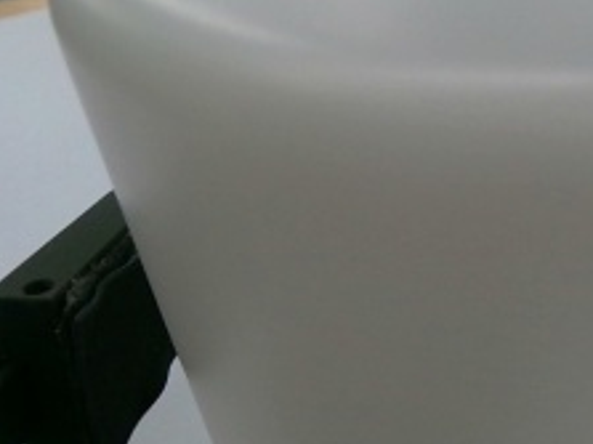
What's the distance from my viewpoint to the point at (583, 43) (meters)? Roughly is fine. 0.04 m
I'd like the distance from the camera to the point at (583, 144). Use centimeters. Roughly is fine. 4 cm
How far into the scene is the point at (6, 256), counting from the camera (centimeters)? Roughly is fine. 21 cm
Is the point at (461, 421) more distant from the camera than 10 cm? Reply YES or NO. NO
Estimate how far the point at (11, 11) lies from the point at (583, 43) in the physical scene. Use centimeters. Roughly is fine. 43 cm
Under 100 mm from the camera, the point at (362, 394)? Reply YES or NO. YES
